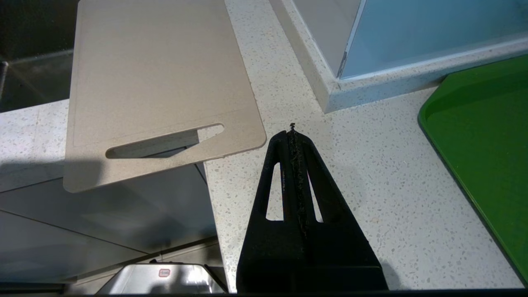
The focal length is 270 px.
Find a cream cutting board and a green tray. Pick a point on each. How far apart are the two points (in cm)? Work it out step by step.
Cream cutting board: pixel (156, 82), depth ≈ 36.7 cm
Green tray: pixel (482, 144), depth ≈ 34.7 cm
Offset across the image ≈ 44.3 cm
Depth offset = 36.7 - 34.7 = 2.0 cm
Distance = √(offset across the image² + depth offset²) = √(44.3² + 2.0²) = 44.3 cm
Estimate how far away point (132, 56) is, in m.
0.386
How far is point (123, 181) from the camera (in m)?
0.325
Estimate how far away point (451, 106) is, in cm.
37.5
